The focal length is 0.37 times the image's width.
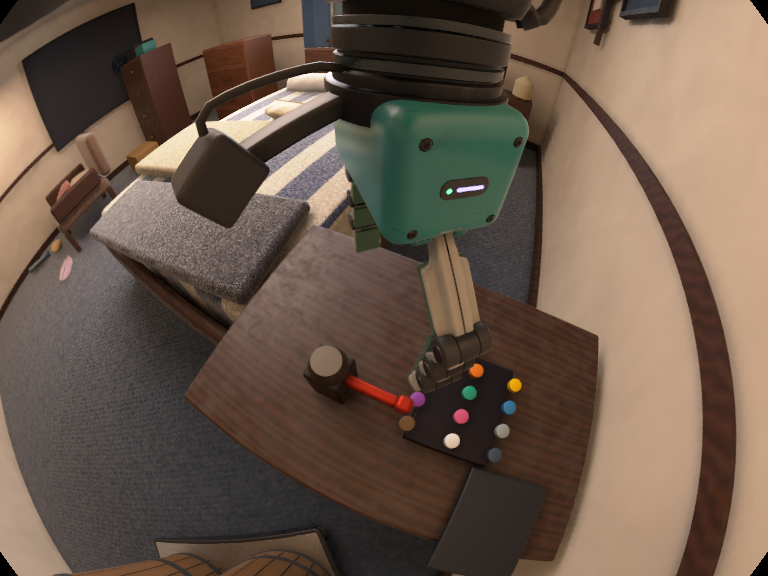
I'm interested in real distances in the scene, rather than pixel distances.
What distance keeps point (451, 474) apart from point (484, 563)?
8.11 inches

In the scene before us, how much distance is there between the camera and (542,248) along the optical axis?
1662mm

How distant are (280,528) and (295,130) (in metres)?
1.38

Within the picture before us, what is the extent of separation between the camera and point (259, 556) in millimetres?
554

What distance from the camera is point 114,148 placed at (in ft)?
7.55

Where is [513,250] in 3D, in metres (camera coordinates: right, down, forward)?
(0.888, -0.257, 1.775)

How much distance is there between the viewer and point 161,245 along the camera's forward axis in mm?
802

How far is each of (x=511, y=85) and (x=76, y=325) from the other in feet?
15.58

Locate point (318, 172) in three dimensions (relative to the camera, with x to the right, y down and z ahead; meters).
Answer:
(-0.288, -0.508, 1.141)

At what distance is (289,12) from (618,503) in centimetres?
498.7

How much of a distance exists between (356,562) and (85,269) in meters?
3.09

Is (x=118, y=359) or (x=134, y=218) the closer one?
(x=134, y=218)

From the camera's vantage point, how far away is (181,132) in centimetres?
139.6

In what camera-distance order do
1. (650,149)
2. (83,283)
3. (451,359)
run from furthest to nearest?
(83,283) → (650,149) → (451,359)

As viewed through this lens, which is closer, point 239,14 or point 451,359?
point 451,359

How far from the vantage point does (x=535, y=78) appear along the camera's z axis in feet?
6.97

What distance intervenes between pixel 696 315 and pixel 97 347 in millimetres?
2748

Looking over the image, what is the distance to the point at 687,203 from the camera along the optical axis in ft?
1.21

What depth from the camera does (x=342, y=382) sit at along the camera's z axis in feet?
1.44

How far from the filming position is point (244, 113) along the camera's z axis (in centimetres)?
168.0

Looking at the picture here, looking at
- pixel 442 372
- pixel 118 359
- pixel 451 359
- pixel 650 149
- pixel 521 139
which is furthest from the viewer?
pixel 118 359

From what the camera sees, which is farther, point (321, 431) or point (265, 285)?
point (265, 285)

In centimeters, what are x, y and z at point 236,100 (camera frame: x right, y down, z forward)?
(-178.6, -227.0, 253.9)
